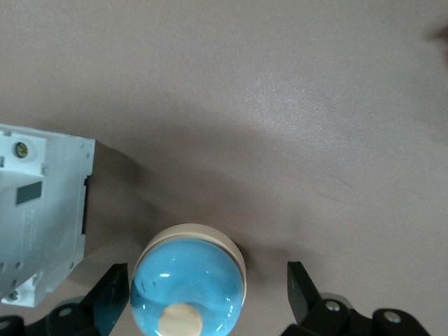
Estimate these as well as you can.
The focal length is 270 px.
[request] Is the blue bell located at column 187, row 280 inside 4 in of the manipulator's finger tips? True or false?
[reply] True.
